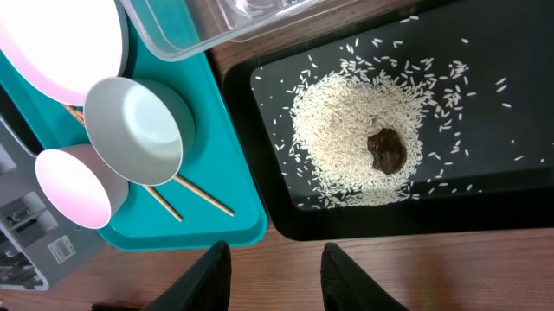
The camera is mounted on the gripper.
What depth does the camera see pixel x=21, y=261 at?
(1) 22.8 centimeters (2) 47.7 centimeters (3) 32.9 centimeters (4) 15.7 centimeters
2

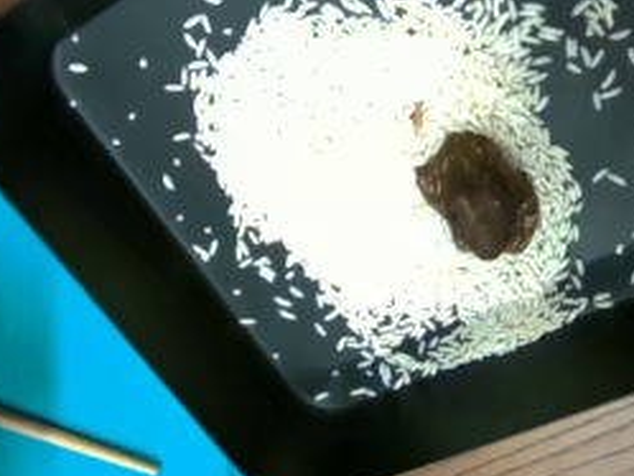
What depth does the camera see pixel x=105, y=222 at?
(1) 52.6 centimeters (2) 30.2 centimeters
2

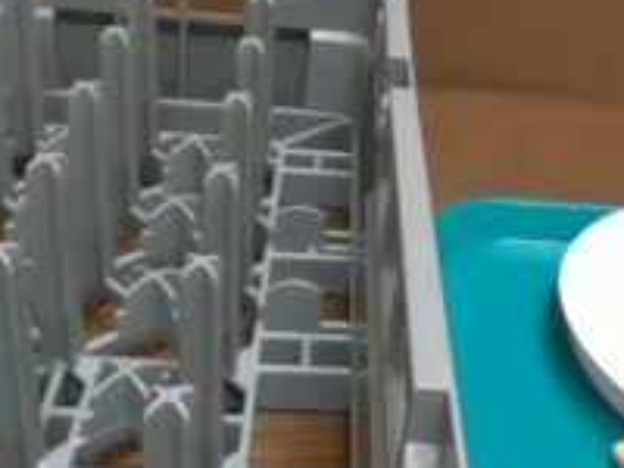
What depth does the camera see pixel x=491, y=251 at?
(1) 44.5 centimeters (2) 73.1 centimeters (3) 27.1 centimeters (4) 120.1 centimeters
1

